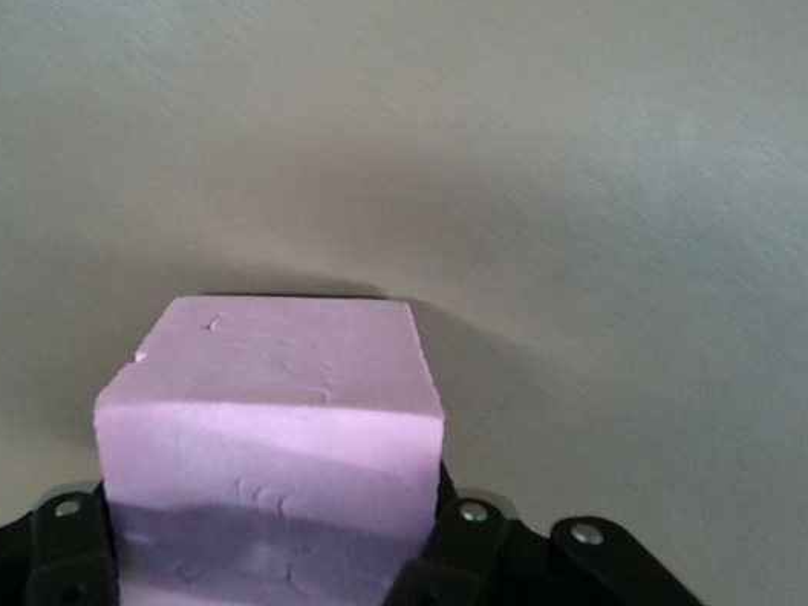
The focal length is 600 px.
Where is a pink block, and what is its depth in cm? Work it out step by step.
Pixel: (270, 429)
Endpoints: (100, 451), (439, 451)
Size in pixels = 439 - 100 = 339 px
True size ≈ 6.1 cm
Depth = focal length * true size / size in pixels = 600 * 6.1 / 339 = 10.8 cm
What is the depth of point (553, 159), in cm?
15.8
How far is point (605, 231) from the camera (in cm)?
16.2
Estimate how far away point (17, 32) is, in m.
0.16
